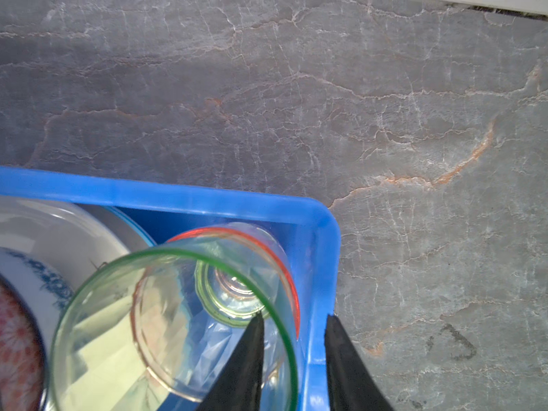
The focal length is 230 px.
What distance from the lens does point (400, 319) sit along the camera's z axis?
0.21 meters

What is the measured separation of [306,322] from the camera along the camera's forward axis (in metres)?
0.12

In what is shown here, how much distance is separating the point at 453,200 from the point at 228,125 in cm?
21.7

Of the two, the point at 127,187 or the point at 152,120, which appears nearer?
the point at 127,187

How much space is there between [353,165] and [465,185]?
108 mm

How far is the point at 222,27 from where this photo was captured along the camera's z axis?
7.97 inches

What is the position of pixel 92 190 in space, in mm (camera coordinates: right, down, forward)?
(-82, -7, 114)

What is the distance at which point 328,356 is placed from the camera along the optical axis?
0.08 meters

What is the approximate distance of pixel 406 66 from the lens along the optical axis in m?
0.20

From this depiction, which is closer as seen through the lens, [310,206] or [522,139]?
[310,206]

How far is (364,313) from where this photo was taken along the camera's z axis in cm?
21.0

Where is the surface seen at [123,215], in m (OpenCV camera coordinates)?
(-0.105, 0.007, 0.174)

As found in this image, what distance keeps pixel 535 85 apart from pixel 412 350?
0.26 m

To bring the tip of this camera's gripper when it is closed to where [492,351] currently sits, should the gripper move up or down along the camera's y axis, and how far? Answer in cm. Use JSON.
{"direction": "down", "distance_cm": 8.4}

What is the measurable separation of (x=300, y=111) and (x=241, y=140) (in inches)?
2.27

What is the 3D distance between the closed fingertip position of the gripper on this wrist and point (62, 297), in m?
0.13

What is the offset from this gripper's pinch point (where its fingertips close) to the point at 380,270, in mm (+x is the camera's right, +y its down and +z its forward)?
(91, 8, 112)

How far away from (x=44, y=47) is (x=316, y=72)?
23.5 cm

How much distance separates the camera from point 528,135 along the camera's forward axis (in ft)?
0.64

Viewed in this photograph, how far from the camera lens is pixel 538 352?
0.674 ft

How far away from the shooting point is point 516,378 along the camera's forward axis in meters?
0.21

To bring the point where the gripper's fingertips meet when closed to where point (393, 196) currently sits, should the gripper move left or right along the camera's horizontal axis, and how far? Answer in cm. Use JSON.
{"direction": "right", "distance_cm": 10.2}

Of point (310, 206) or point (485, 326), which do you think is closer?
point (310, 206)

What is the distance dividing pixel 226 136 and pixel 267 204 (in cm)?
11.9

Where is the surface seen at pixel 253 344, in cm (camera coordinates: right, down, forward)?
(-0.6, 4.3, 7.8)
